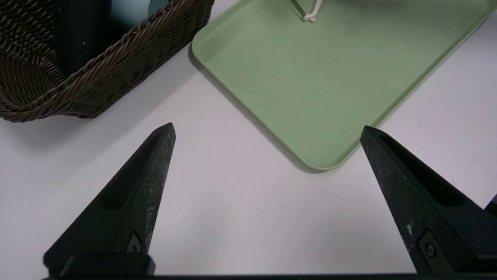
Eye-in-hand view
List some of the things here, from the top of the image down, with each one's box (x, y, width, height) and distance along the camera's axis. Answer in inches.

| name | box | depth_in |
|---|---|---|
| brown wicker basket | [0, 0, 214, 122] | 11.9 |
| green tray | [192, 0, 305, 170] | 13.0 |
| black cylindrical container | [53, 0, 58, 76] | 10.9 |
| white plastic utensil | [303, 0, 20, 22] | 14.1 |

